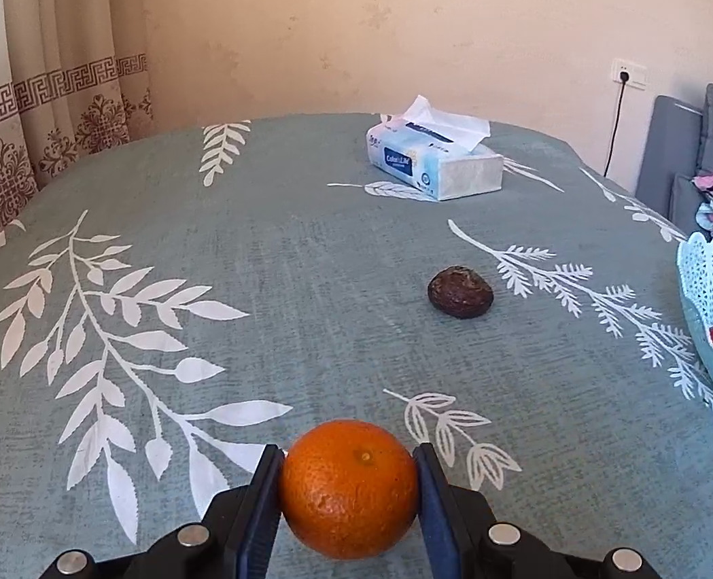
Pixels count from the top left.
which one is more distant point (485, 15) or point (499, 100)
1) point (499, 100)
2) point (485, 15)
1)
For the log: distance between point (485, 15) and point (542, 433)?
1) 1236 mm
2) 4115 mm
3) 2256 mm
1)
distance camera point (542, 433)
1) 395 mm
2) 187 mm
2)
